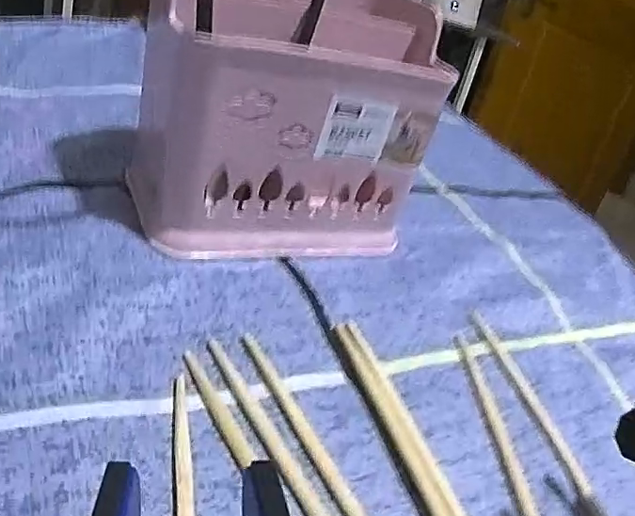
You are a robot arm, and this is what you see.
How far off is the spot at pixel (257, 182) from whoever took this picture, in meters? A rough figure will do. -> 0.28 m
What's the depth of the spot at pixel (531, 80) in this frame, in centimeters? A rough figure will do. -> 161 cm
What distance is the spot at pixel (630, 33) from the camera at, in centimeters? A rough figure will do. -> 164 cm
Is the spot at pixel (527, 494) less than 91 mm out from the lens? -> no
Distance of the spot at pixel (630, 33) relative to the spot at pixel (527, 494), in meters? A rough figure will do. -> 1.94 m
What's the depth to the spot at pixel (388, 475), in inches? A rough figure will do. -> 8 in
